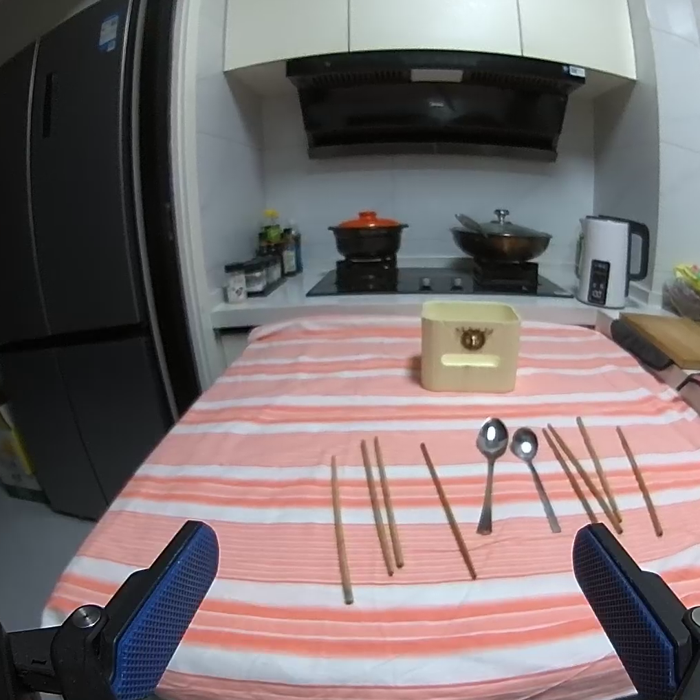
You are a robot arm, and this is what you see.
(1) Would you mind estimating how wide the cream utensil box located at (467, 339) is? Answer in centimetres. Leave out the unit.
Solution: 15.7
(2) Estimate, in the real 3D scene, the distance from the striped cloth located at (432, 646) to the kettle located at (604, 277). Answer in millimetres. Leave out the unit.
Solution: 997
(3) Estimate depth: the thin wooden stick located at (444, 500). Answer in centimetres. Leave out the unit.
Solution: 45.4
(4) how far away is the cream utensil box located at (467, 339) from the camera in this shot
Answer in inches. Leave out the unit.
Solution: 25.9
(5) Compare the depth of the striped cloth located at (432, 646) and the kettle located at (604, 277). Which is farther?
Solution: kettle
